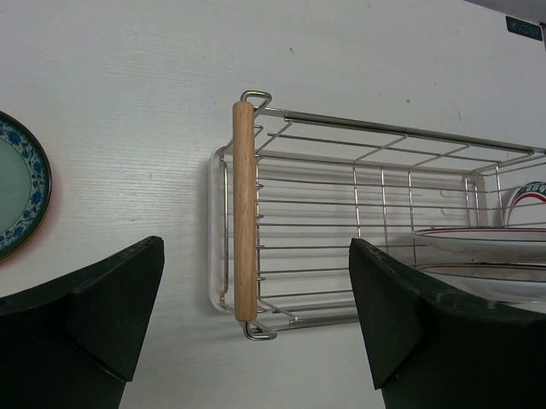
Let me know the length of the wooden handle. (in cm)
14.3
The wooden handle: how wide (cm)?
1.4
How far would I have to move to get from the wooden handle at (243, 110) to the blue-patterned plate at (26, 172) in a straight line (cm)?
22.8
